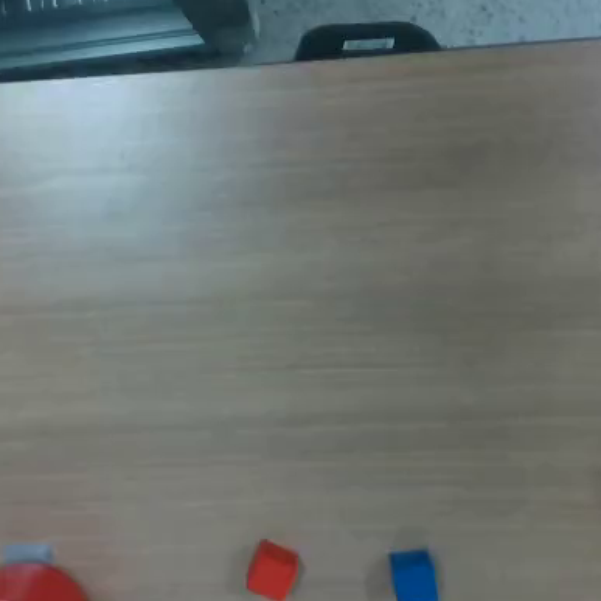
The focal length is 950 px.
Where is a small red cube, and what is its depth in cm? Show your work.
Location: (272, 575)
Endpoints: (264, 595), (283, 547)
Size in pixels = √((283 − 264)² + (595 − 547)²) = 52 px
True size ≈ 3.2 cm
Depth = focal length × true size ÷ size in pixels = 950 × 3.2 ÷ 52 = 58.5 cm
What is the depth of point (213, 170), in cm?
56.9
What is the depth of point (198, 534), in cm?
61.8
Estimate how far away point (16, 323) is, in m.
0.595
